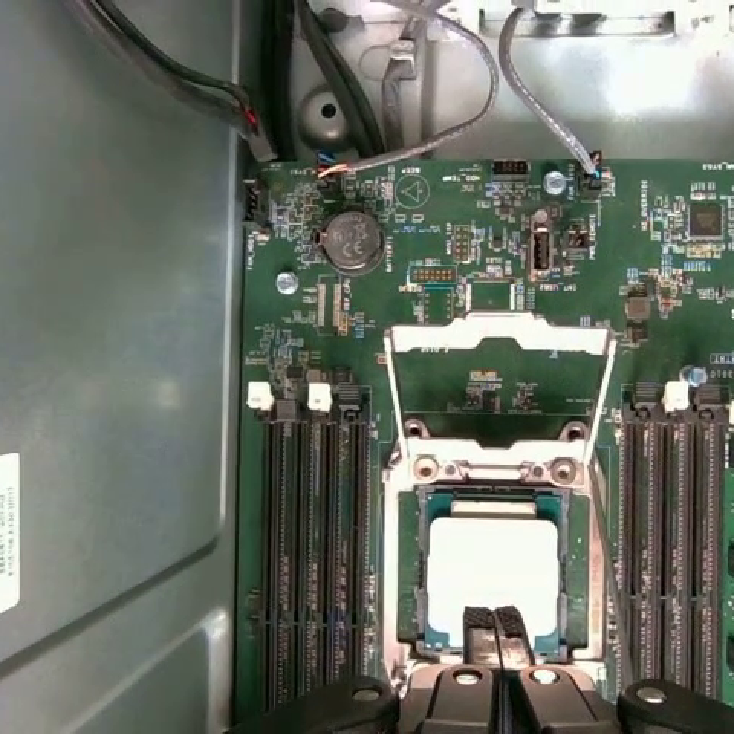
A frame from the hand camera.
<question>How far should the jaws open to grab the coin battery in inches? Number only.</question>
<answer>0.9</answer>
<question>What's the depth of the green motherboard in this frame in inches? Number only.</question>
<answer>8.4</answer>
